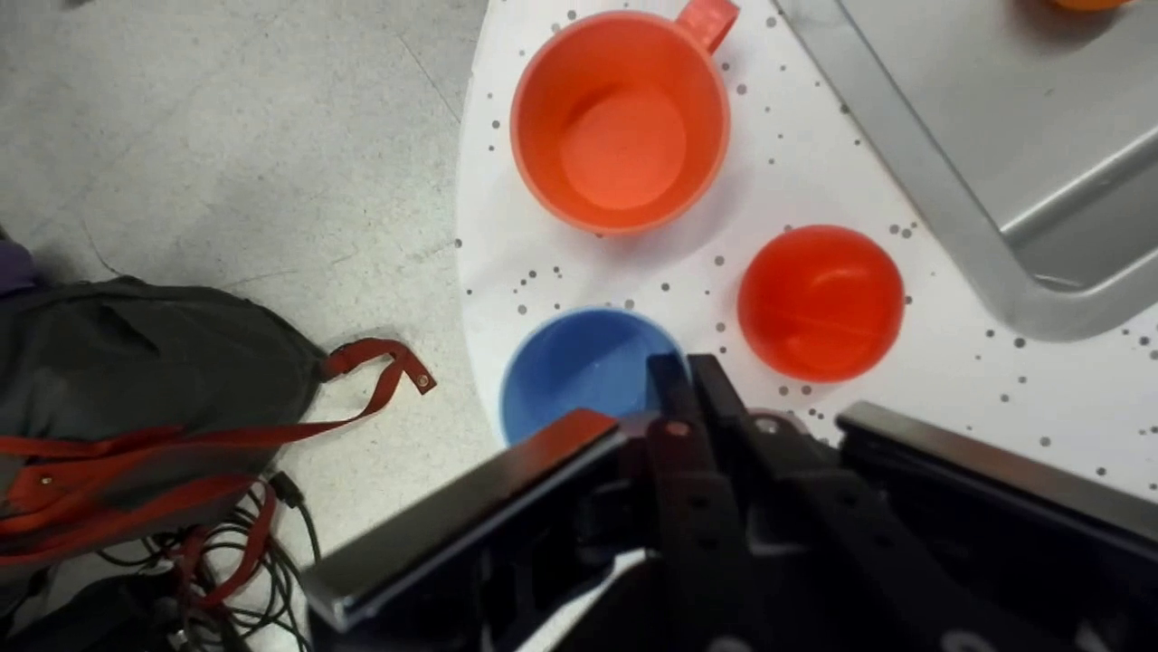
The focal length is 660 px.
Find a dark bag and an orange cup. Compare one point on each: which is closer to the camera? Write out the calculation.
Dark bag: at (153, 362), depth ≈ 60.5 cm
Orange cup: at (625, 136), depth ≈ 20.5 cm
Compare the depths: 20.5 < 60.5
Closer to the camera: orange cup
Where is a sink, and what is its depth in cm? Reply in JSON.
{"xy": [901, 136], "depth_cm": 19.6}
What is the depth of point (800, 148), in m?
0.203
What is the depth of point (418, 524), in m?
0.099
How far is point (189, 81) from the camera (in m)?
0.804
